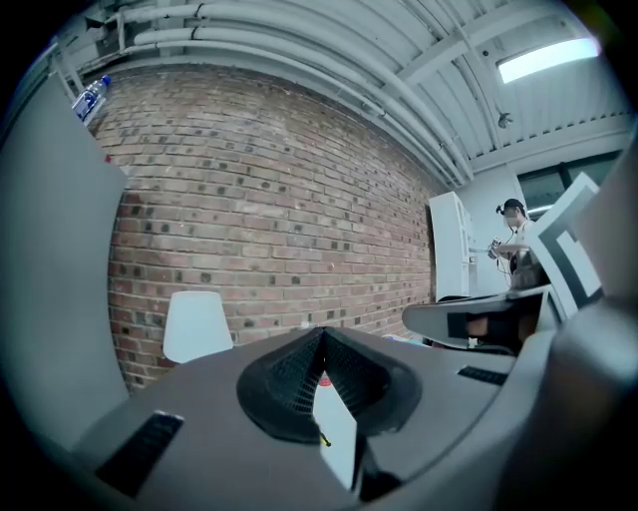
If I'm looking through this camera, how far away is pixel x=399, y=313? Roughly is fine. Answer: 39 inches
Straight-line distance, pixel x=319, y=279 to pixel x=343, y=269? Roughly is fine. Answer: 6 inches
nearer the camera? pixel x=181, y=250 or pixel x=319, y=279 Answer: Pixel x=181, y=250
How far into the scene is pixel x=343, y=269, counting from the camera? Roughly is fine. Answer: 31 inches
